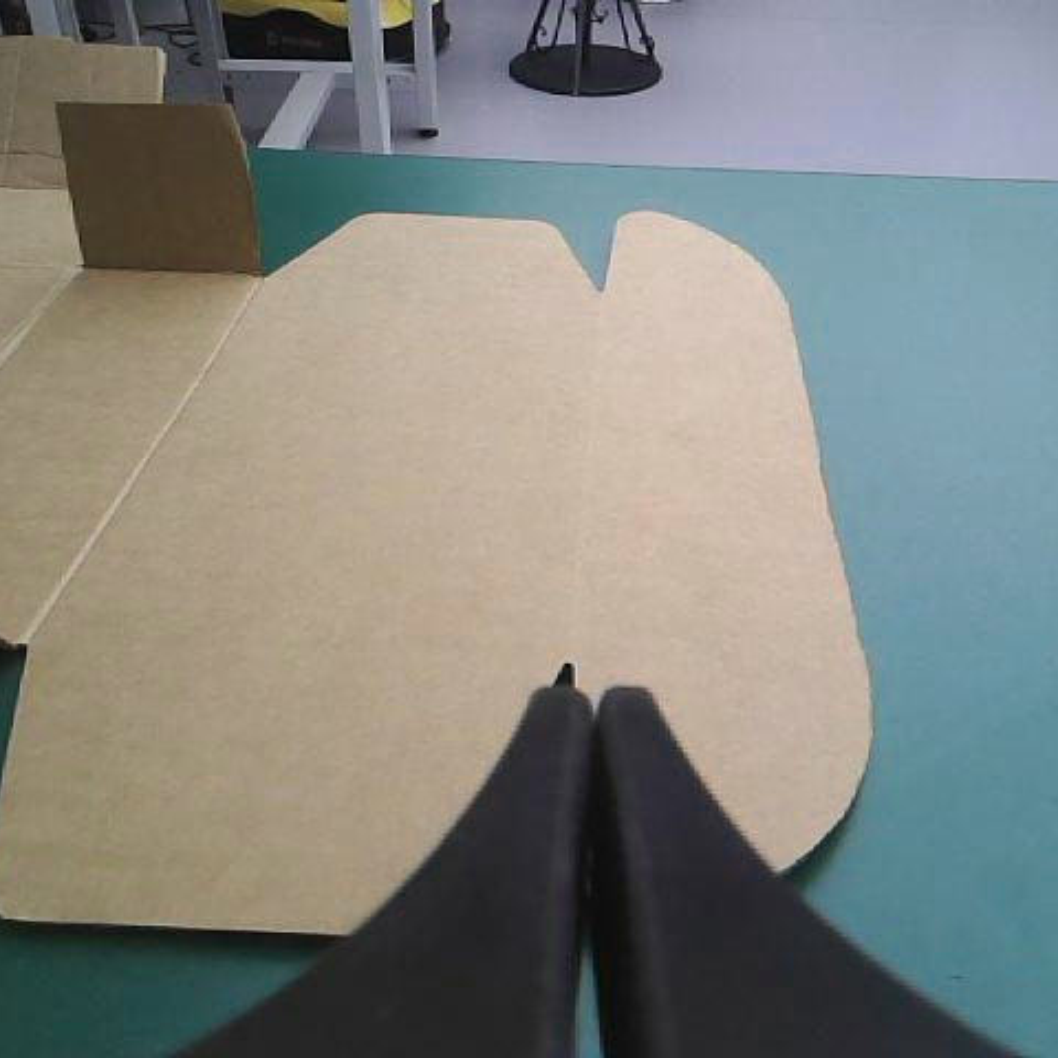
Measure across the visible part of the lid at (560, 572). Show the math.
True size ≈ 27.3 cm
Endpoints: (73, 576), (842, 570)
Apparent size = √((842 − 73)² + (576 − 570)²) = 769 px
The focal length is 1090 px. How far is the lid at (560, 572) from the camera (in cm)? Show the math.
Depth = focal length × true size / apparent size = 1090 × 27.3 / 769 = 38.7 cm
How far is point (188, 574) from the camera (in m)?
0.383
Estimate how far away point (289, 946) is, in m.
0.282
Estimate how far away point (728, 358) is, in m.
0.520
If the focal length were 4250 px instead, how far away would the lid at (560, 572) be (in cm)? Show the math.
Depth = focal length × true size / apparent size = 4250 × 27.3 / 769 = 150.9 cm
